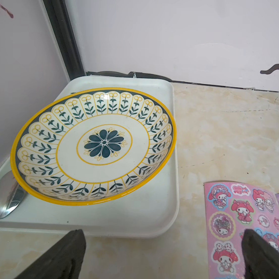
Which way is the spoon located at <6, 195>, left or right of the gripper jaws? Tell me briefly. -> Easy: left.
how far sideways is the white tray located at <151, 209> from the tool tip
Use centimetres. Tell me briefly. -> Maybe 0.8 centimeters to the left.
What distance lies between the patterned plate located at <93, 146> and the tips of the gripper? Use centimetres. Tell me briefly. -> Roughly 17.3 centimeters.
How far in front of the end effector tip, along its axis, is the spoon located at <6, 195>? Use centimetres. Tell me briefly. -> About 7.7 centimeters.
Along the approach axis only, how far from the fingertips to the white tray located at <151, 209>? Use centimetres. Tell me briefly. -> Looks like 7.1 centimeters.
